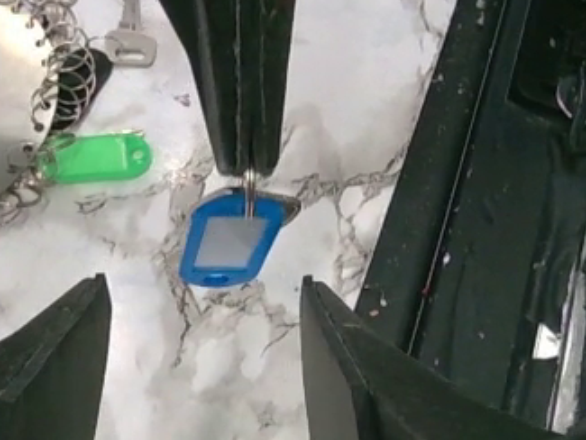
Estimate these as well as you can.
**Question:** Quick question: does the green key at pixel (114, 155) need to move left to line up with the motionless gripper?
**Answer:** No

**Question:** Which way along the image's horizontal axis does the green key at pixel (114, 155) need to go to meet the blue key at pixel (226, 246)? Reply with left or right.
**Answer:** Right

**Question:** To reach the green key at pixel (114, 155) in this image, which way should the blue key at pixel (226, 246) go vertically?
**Answer:** Up

**Question:** Would the gripper's fingertips be past the green key at pixel (114, 155) after a 20 centimetres push forward?
**Answer:** Yes

**Question:** If someone dragged the green key at pixel (114, 155) to the blue key at pixel (226, 246), would that drag bring the object closer to the camera or farther from it?
**Answer:** Closer

